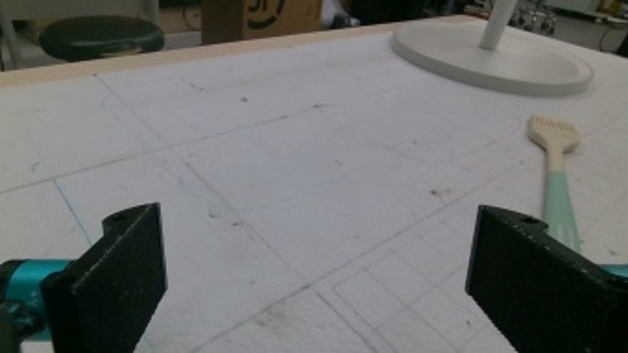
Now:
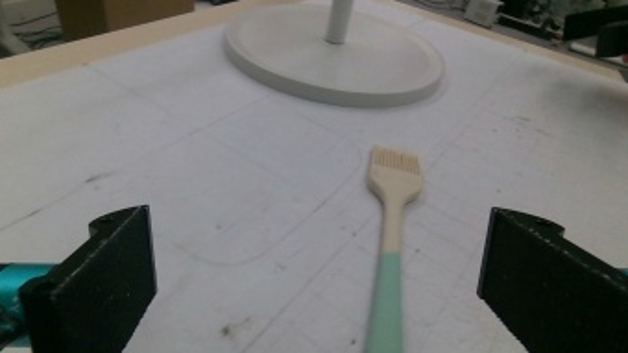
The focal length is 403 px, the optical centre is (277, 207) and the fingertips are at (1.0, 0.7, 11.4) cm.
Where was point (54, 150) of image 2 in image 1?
[285, 88]
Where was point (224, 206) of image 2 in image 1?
[415, 132]
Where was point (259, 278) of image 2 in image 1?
[451, 172]
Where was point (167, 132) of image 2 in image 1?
[361, 89]
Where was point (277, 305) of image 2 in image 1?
[469, 187]
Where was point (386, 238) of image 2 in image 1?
[551, 165]
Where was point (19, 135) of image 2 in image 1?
[259, 79]
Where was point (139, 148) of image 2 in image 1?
[344, 95]
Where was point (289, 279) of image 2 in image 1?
[474, 176]
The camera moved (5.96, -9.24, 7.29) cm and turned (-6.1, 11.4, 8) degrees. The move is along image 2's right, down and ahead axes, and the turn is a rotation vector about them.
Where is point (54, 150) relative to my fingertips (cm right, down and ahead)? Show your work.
Same point in image 1: (285, 88)
Lens distortion: small
With the camera's turn undone = (285, 88) rotated by (6.1, -11.4, -8) degrees = (182, 42)
Parallax in x = 182 - 54 = 128 px
Pixels from centre = 182 - 277 = -95 px
Depth = (focal length * move right - pixels from centre * move ahead) / parallax = (403 * 5.96 - (-95) * 7.29) / 128 = (2401.88 - (-692.55)) / 128 = 3094.43 / 128 = 24.2 cm
Right of the camera: about -13.6 cm
Down from the camera: about -3.4 cm
From the fingertips = (right, down, depth) - fingertips = (-13.6, -3.4, 24.2) - (1.0, 0.7, 11.4) = (-14.6, -4.1, 12.8) cm
Between the fingers? no
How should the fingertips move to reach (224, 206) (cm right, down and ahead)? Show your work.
Same point in image 1: (415, 132)
Lens distortion: small
With the camera's turn undone = (415, 132) rotated by (6.1, -11.4, -8) degrees = (318, 78)
Parallax in y = 78 - 206 = -128 px
Pixels from centre = 78 - 207 = -129 px
Depth = (focal length * move down - pixels from centre * move ahead) / parallax = (403 * (-9.24) - (-129) * 7.29) / (-128) = (-3723.72 - (-940.41)) / (-128) = -2783.31 / (-128) = 21.7 cm
Right of the camera = (x - centre x) * depth / focal length = (224 - 277) * 21.7 / 403 = -2.9 cm
Down from the camera = (y - centre y) * depth / focal length = (206 - 207) * 21.7 / 403 = -0.1 cm
From the fingertips = (right, down, depth) - fingertips = (-2.9, -0.1, 21.7) - (1.0, 0.7, 11.4) = (-3.9, -0.8, 10.3) cm
Between the fingers? no
